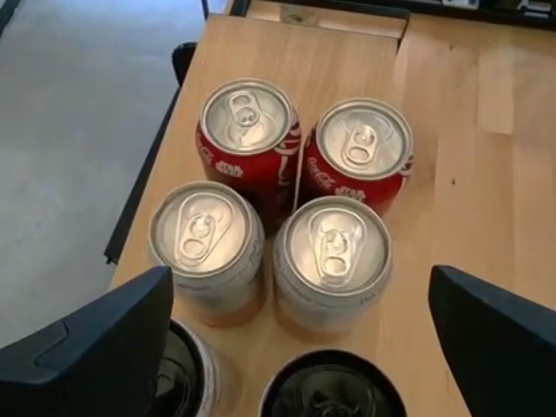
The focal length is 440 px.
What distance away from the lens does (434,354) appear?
1.487 ft

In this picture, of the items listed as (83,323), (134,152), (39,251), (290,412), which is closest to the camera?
(83,323)

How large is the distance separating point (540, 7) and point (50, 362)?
0.770 m

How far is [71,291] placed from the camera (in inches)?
48.90

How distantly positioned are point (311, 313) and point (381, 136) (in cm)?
10.5

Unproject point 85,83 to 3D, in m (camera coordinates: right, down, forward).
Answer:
(-0.712, -0.459, 1.556)

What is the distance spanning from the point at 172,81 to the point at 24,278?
2.713 feet

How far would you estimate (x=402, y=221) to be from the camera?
20.18 inches

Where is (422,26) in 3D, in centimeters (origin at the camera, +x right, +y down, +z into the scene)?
(20.8, -26.4, 63.5)

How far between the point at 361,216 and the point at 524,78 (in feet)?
1.644

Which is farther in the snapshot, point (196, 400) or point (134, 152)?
point (134, 152)

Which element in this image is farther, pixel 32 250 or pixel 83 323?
pixel 32 250

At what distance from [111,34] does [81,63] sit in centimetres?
17.5

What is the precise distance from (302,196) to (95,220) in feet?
3.958

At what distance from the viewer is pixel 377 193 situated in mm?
243

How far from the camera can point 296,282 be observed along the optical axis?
0.700ft

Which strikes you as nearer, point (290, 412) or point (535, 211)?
point (290, 412)

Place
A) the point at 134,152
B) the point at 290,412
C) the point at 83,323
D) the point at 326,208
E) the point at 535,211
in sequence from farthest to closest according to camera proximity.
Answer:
the point at 134,152 > the point at 535,211 > the point at 326,208 > the point at 290,412 > the point at 83,323

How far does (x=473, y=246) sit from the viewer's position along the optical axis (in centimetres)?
50.1

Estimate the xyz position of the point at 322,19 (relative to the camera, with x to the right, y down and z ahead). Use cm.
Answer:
(6.4, -27.9, 64.1)

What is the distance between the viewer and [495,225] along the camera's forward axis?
51.1 centimetres

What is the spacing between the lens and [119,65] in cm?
159.3

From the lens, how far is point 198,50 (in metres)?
0.427
